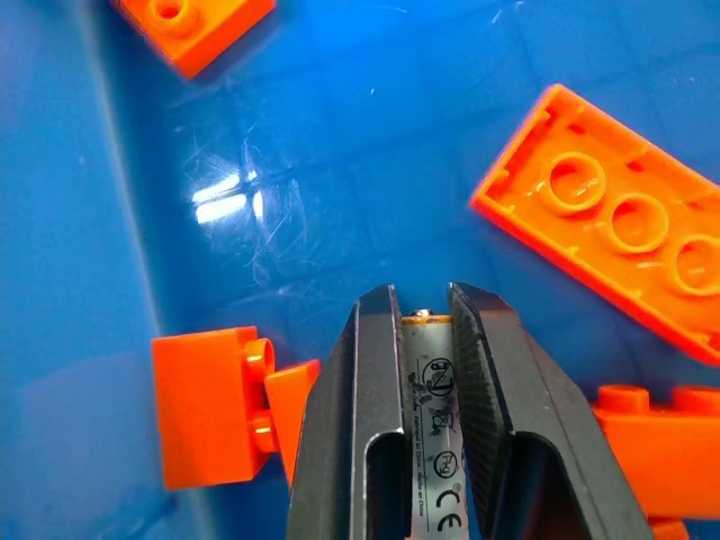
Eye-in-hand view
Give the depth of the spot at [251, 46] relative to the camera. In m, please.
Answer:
Estimated at 0.119 m.
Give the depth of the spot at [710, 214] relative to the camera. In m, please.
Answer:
Estimated at 0.100 m.
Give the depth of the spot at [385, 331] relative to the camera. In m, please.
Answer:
Estimated at 0.079 m.
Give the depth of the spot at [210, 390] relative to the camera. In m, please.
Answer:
Estimated at 0.092 m.
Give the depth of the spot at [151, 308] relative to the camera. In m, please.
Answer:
Estimated at 0.109 m.
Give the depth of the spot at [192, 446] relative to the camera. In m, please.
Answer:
Estimated at 0.092 m.
